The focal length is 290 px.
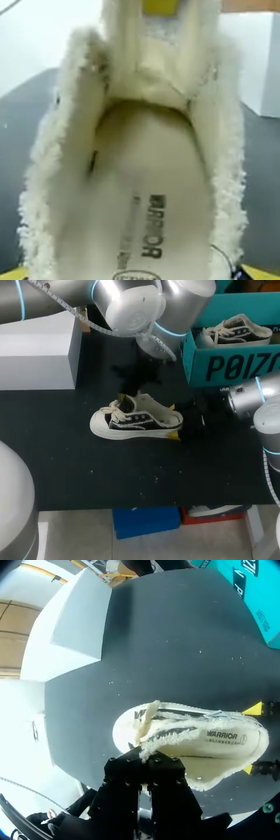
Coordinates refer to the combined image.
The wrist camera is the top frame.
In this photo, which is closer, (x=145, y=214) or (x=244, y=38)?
(x=145, y=214)

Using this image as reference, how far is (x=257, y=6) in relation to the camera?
1280mm

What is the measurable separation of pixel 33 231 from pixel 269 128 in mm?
313

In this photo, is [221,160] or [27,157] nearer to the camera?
[221,160]

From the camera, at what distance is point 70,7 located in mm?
1425

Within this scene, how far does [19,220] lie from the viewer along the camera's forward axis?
0.157m

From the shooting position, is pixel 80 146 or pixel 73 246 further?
pixel 80 146

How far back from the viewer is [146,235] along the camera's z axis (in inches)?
4.49

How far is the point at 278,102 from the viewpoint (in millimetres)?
365

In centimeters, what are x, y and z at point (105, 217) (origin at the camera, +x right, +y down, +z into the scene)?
(-1.5, 3.3, 12.1)

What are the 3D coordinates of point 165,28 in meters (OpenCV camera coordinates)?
(0.014, -0.061, 0.149)

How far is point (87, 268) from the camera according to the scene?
96 millimetres

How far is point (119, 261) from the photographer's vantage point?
4.00 inches

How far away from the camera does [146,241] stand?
4.36 inches

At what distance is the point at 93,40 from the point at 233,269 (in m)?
0.109

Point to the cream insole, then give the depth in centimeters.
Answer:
(137, 221), 12.0 centimeters

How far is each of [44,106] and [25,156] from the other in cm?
15.3

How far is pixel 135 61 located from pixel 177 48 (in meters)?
0.024
